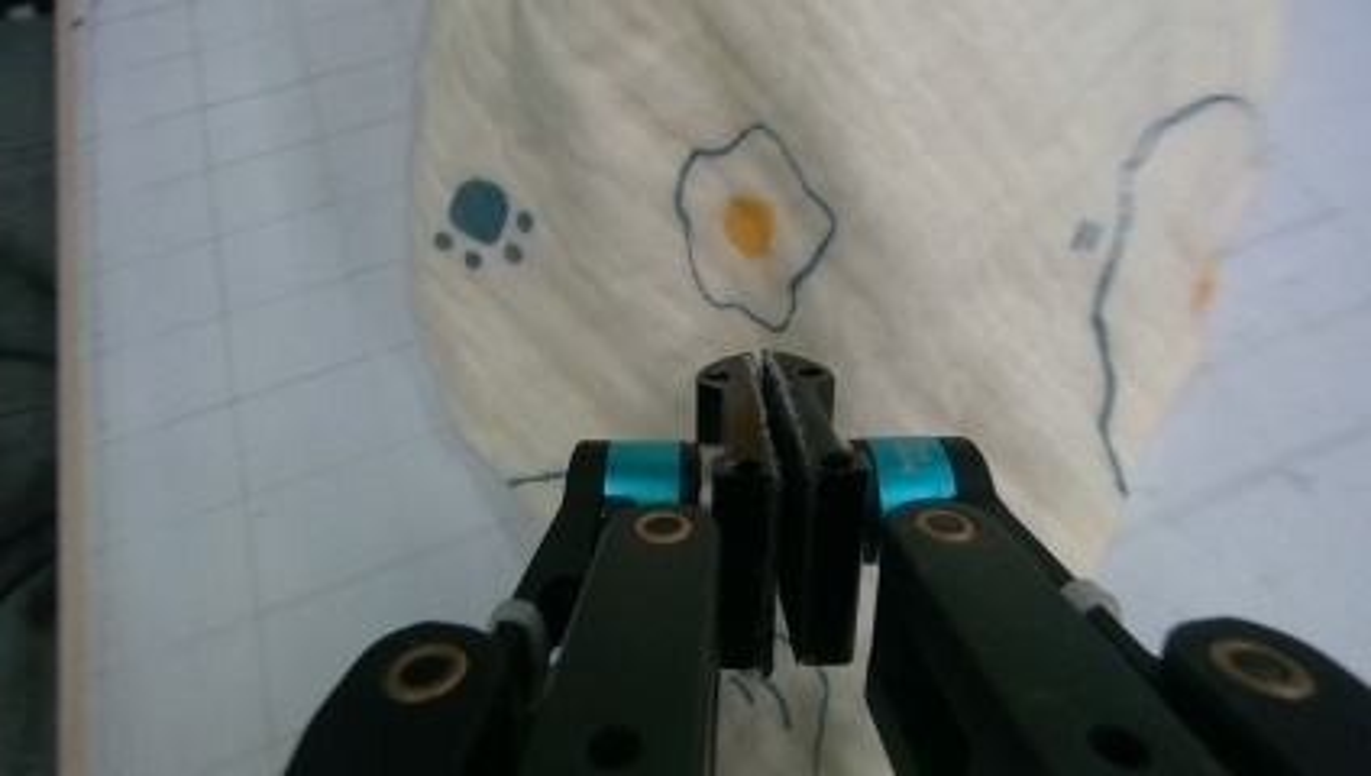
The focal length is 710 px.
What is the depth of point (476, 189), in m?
0.139
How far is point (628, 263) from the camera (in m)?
0.126
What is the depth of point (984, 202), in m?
0.130
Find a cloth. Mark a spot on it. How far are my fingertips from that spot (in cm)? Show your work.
Where the fingertips would meet: pixel (740, 428), depth ~ 11.2 cm
Cloth: pixel (991, 266), depth ~ 12.1 cm
Forward = object depth - fingertip depth = 12.1 - 11.2 = 0.9 cm
Right of the fingertips ~ 4.4 cm
Down from the fingertips ~ -2.7 cm
Distance = sqrt(forward**2 + right**2 + down**2) = sqrt(0.9**2 + 4.4**2 + (-2.7)**2) = 5.2 cm
